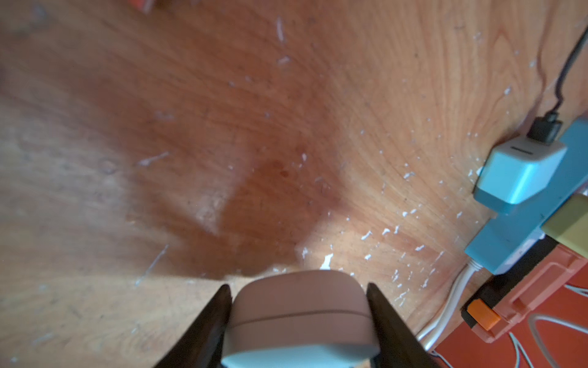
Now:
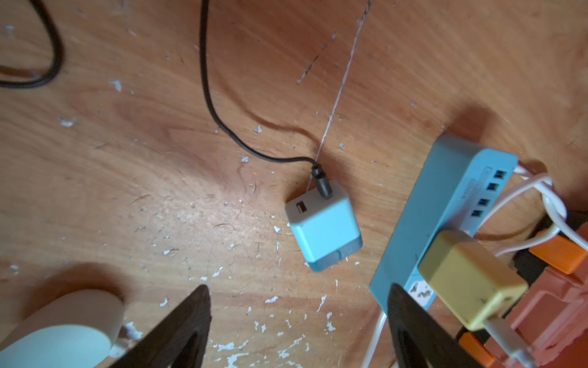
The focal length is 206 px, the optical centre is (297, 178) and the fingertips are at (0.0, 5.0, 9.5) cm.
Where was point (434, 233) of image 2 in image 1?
[567, 196]
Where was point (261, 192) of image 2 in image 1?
[490, 130]
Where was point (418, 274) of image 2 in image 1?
[538, 232]
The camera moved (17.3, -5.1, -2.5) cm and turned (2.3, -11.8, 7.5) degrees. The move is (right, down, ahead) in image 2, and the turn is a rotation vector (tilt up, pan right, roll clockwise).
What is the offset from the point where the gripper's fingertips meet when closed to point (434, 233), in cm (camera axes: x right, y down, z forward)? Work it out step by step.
Same point in image 1: (567, 196)
Lens distortion: small
Corrected for the turn = (567, 196) rotated by (-2.3, 11.8, -7.5) degrees = (729, 160)
Shift in x = 729 − 434 = 295 px
Pixels from centre = 729 − 297 = 432 px
Depth = (focal length × move right − pixels from centre × move ahead) / shift = (206 × 17.3 − 432 × (-2.5)) / 295 = (3563.8 − (-1080)) / 295 = 4643.8 / 295 = 15.7 cm
Right of the camera ≈ 10.5 cm
Down from the camera ≈ 4.0 cm
From the fingertips = (right, down, depth) − fingertips = (10.5, 4.0, 15.7) − (0.0, 5.0, 9.5) = (10.5, -1.0, 6.2) cm
Between the fingers? no
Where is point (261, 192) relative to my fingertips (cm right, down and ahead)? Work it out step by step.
Same point in image 1: (490, 130)
Lens distortion: small
Corrected for the turn = (490, 130) rotated by (-2.3, 11.8, -7.5) degrees = (576, 93)
Shift in x = 576 − 261 = 315 px
Pixels from centre = 576 − 297 = 279 px
Depth = (focal length × move right − pixels from centre × move ahead) / shift = (206 × 17.3 − 279 × (-2.5)) / 315 = (3563.8 − (-697.5)) / 315 = 4261.3 / 315 = 13.5 cm
Right of the camera = (x − centre x) × depth / focal length = (261 − 297) × 13.5 / 206 = -2.4 cm
Down from the camera = (y − centre y) × depth / focal length = (192 − 178) × 13.5 / 206 = 0.9 cm
From the fingertips = (right, down, depth) − fingertips = (-2.4, 0.9, 13.5) − (0.0, 5.0, 9.5) = (-2.4, -4.1, 4.0) cm
Between the fingers? no
